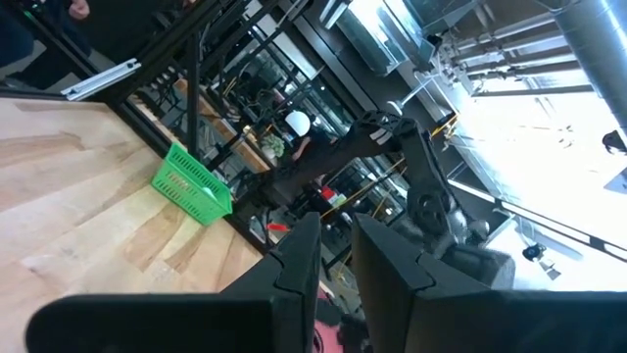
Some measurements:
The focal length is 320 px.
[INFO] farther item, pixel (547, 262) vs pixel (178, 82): pixel (547, 262)
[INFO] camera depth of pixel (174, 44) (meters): 0.6
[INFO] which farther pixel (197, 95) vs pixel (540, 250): pixel (540, 250)
